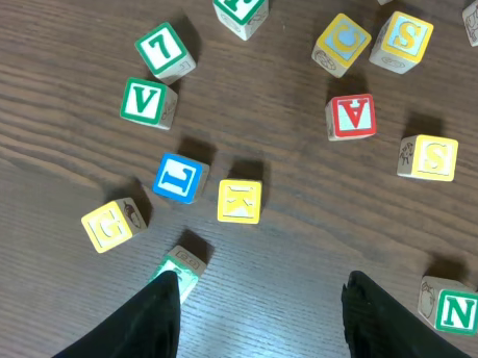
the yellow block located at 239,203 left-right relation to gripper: left
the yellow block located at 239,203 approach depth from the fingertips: 137 millimetres
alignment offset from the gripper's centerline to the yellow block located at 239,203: left: 14 millimetres; down: 56 millimetres
